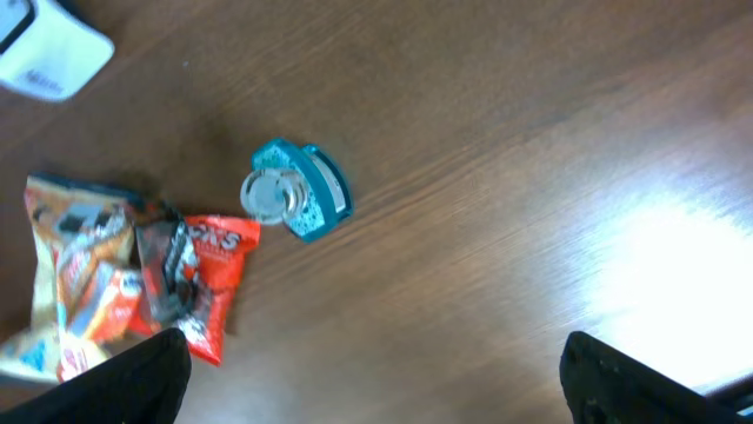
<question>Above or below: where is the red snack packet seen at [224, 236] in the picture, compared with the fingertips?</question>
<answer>above</answer>
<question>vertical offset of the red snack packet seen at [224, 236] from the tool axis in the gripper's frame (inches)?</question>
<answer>down by 4.3in</answer>
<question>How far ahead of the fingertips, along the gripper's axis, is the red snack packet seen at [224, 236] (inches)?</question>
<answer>10.3in</answer>
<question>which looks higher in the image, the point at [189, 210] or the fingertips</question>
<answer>the point at [189, 210]</answer>
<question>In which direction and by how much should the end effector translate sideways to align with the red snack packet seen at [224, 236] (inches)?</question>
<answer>left by 5.9in</answer>
